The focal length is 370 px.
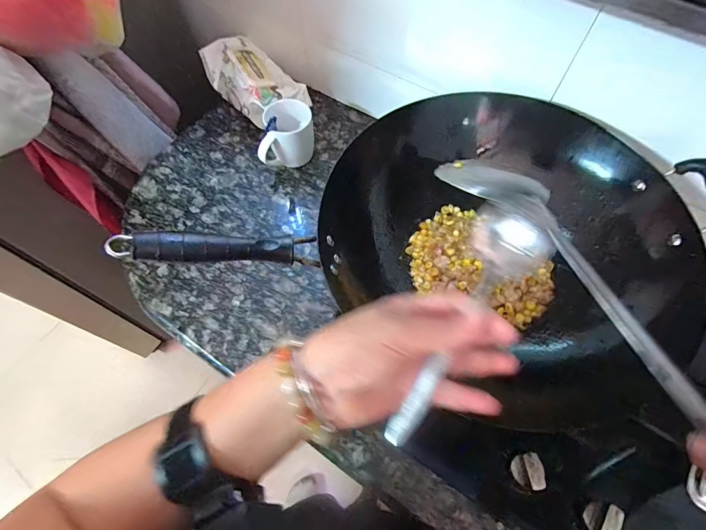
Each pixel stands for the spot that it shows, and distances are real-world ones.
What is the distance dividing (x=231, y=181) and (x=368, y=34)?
0.38 m

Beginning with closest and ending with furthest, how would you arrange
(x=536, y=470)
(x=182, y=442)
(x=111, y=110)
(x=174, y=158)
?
(x=182, y=442) → (x=536, y=470) → (x=111, y=110) → (x=174, y=158)

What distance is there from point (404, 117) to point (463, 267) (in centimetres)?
21.4

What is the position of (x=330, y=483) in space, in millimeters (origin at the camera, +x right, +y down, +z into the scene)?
(-67, 661, 1127)

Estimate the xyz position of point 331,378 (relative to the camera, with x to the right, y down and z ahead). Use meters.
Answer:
(-0.013, 0.067, 0.218)

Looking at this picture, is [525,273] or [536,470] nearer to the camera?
[536,470]

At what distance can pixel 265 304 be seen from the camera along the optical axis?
1.900ft

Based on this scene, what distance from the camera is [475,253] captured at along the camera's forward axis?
1.689 ft

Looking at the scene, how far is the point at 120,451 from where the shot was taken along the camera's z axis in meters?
0.25

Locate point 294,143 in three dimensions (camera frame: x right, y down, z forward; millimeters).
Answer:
(-104, -215, 662)

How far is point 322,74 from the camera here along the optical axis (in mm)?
754

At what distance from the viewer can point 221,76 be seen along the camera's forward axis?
76.2 cm

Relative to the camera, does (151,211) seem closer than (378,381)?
No

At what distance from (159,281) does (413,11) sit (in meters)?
0.65

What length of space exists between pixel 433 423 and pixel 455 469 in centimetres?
6.0

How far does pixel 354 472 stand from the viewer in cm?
47.6

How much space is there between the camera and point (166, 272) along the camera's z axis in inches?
23.63

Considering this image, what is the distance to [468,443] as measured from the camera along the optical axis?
0.49 meters

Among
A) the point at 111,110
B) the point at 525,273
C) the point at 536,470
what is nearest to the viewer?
the point at 536,470

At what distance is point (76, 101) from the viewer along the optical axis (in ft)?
1.91

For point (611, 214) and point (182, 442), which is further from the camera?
point (611, 214)

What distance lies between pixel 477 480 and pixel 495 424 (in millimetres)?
73

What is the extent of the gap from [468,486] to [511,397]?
0.12 metres
